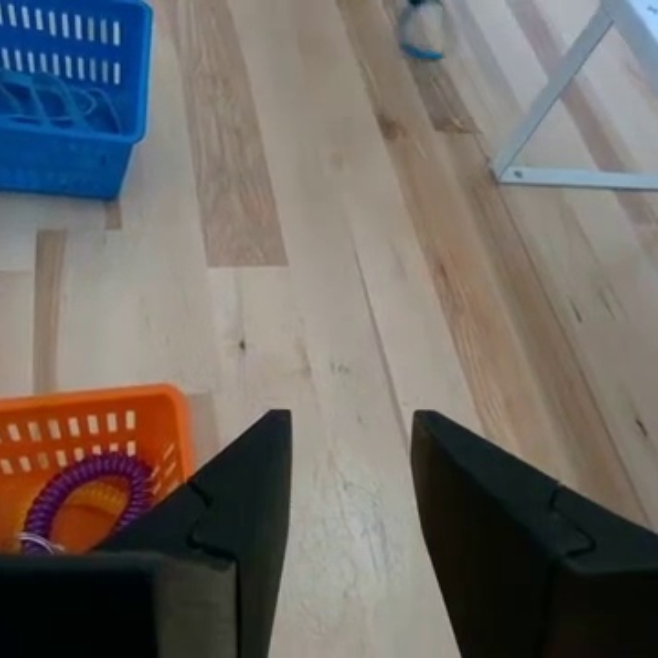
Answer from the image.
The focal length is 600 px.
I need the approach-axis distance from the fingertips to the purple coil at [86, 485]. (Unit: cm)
10.9 centimetres in the pointing direction.

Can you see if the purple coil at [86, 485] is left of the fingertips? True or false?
true

